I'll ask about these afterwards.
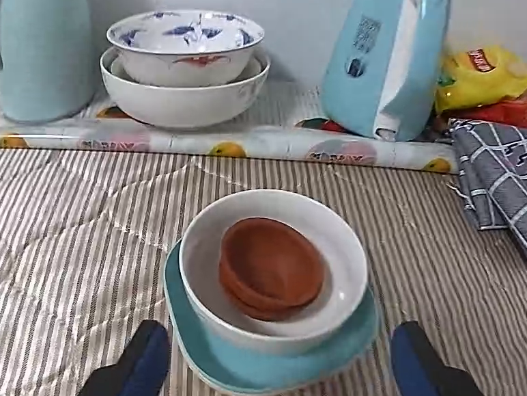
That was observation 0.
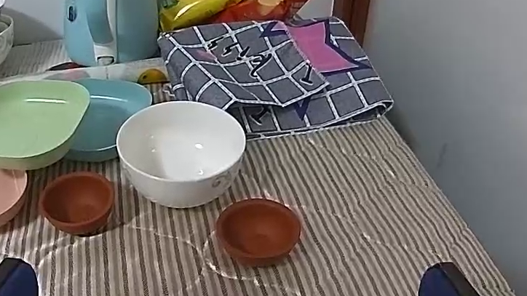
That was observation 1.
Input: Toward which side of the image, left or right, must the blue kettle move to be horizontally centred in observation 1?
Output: right
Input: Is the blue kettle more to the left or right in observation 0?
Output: right
